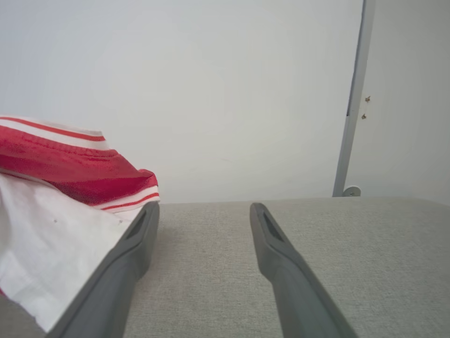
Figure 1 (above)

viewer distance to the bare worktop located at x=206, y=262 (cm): 27.0
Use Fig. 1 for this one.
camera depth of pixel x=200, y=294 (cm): 23.2
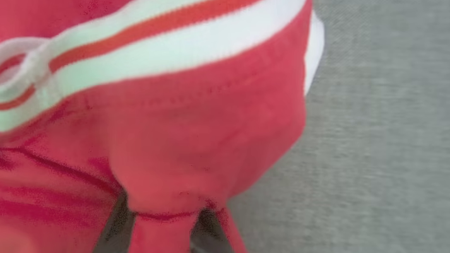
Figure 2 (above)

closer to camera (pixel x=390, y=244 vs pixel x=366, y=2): pixel x=390, y=244
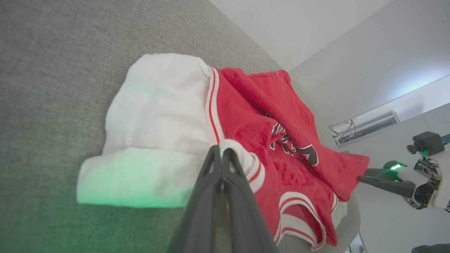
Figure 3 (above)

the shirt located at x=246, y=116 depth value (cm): 16.8
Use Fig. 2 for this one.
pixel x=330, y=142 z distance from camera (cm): 14.0
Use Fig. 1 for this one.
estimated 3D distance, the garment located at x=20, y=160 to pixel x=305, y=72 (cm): 47.6
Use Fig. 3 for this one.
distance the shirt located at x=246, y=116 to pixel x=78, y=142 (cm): 12.8
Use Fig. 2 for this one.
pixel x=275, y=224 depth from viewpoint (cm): 12.8
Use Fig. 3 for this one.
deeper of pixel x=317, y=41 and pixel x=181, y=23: pixel x=317, y=41
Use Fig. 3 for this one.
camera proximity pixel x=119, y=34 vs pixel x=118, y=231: pixel x=118, y=231
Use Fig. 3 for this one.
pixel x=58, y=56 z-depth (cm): 10.0
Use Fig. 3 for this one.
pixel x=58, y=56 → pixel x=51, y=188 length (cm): 7.7
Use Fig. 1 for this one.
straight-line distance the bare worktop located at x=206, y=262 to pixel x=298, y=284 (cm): 21.5
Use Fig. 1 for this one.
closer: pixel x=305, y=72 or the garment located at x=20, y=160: garment located at x=20, y=160
